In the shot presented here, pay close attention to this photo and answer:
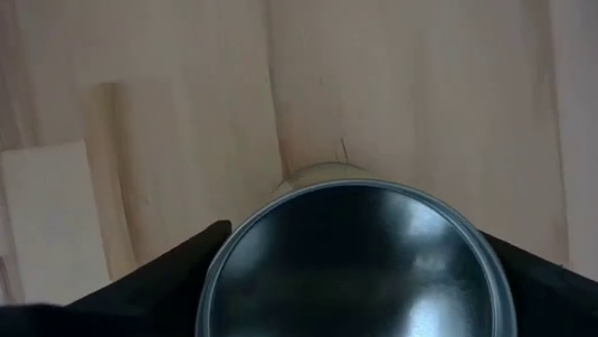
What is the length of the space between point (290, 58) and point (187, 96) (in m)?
0.05

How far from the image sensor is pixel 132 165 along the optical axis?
17.9 centimetres

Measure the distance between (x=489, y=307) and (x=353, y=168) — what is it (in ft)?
0.34

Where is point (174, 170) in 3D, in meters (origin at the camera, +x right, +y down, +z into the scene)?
(-0.060, 0.001, 0.178)

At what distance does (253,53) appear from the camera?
17.6 cm

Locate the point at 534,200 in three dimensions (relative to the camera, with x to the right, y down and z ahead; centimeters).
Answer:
(11.8, 1.6, 17.4)

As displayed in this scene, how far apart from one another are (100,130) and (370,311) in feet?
0.52

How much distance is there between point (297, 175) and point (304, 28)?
0.07 m

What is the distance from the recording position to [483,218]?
0.17 metres

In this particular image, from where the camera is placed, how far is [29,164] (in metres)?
0.18

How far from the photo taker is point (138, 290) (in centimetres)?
6.5

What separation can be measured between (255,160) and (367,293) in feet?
0.36

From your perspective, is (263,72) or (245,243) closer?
(245,243)

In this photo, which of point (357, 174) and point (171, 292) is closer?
point (171, 292)

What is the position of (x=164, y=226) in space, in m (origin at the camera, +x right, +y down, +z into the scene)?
(-0.065, 0.029, 0.179)

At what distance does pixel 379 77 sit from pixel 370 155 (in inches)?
1.47

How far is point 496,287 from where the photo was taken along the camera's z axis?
0.07 m

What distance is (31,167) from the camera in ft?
0.59

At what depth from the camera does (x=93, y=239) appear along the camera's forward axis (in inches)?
7.10

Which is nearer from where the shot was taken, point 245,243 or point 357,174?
point 245,243

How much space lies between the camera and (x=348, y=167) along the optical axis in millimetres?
173
